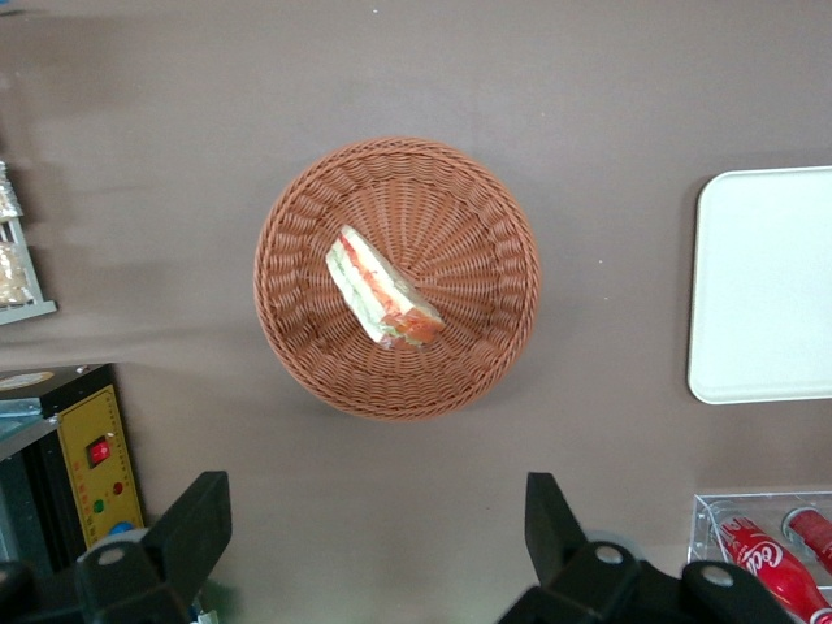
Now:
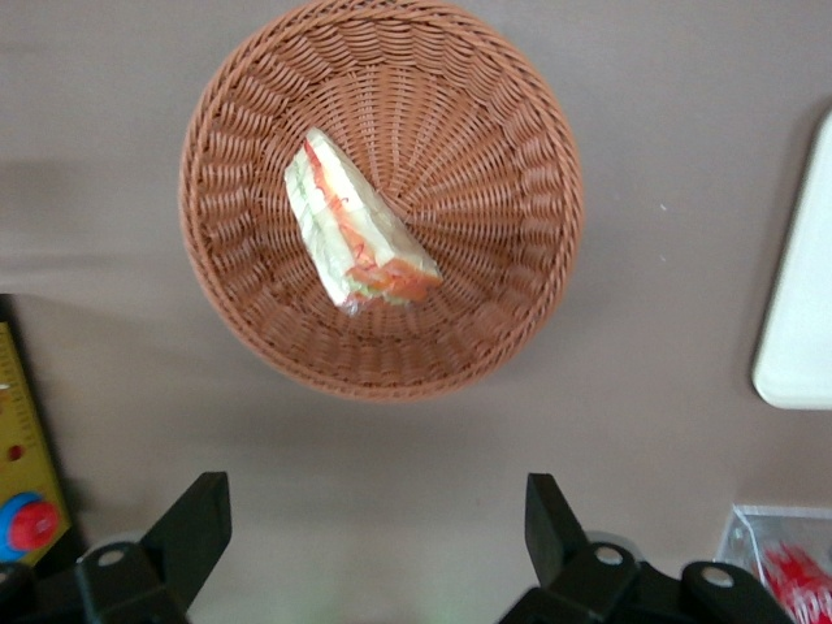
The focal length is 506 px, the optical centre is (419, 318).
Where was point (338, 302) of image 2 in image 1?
[377, 340]
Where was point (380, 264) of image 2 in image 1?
[403, 312]
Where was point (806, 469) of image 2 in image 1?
[746, 457]
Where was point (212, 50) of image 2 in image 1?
[271, 177]
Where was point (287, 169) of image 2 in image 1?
[328, 255]
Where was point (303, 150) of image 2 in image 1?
[339, 241]
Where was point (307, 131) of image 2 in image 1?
[341, 228]
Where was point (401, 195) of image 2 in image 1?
[410, 267]
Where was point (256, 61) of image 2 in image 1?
[308, 185]
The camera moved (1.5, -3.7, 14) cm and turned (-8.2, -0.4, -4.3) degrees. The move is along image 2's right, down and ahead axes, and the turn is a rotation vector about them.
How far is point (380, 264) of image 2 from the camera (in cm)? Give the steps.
Match in image 1: (403, 312)
Lens distortion: small
With the camera's turn undone = (403, 312) rotated by (8.2, 0.4, 4.3) degrees = (410, 238)
Disparity in x = 410 − 380 = 30 px
Pixels from centre = 410 − 419 = -9 px
Depth = (focal length × move right − pixels from centre × move ahead) ÷ disparity = (506 × 1.5 − (-9) × 14) ÷ 30 = (759 − (-126)) ÷ 30 = 885 ÷ 30 = 29.5 cm
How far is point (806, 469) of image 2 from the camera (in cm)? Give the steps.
Match in image 1: (746, 457)
Lens distortion: small
With the camera's turn undone = (746, 457) rotated by (8.2, 0.4, 4.3) degrees = (732, 405)
Disparity in x = 732 − 806 = -74 px
Pixels from centre = 732 − 419 = 313 px
Depth = (focal length × move right − pixels from centre × move ahead) ÷ disparity = (506 × 1.5 − 313 × 14) ÷ (-74) = (759 − 4382) ÷ (-74) = -3623 ÷ (-74) = 49.0 cm
